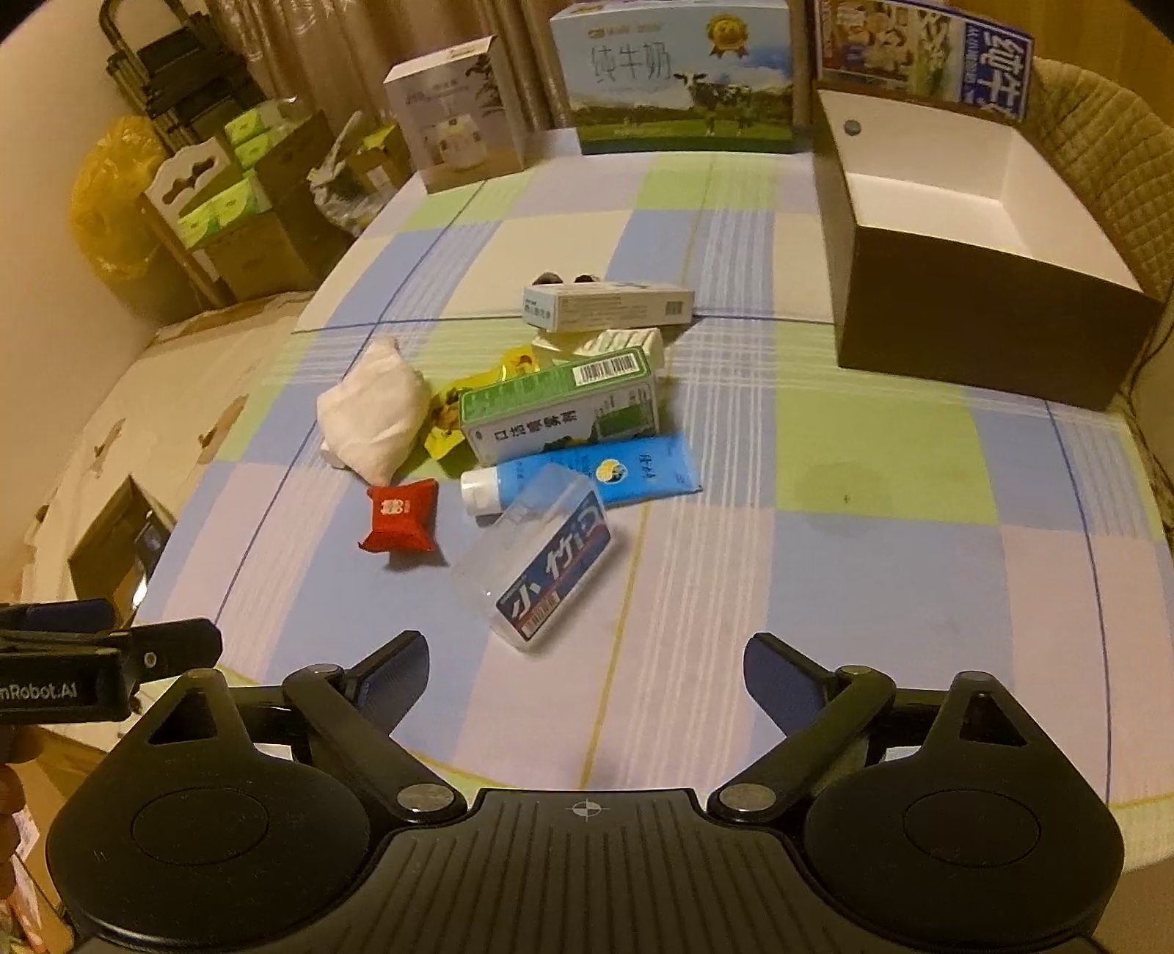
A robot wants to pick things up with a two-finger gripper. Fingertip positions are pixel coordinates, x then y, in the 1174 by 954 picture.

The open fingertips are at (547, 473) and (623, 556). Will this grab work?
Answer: Yes

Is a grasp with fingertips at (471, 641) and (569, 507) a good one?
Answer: No

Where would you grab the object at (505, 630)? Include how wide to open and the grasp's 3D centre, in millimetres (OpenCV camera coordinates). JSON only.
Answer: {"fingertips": [[497, 511], [601, 599]], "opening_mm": 82, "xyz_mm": [-22, 22, 289]}

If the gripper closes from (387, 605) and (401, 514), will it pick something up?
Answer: No

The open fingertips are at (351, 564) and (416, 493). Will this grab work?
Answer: No

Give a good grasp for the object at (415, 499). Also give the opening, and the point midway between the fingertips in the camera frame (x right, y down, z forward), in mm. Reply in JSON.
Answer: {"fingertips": [[352, 549], [464, 531]], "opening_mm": 81, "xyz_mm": [-113, 19, 331]}

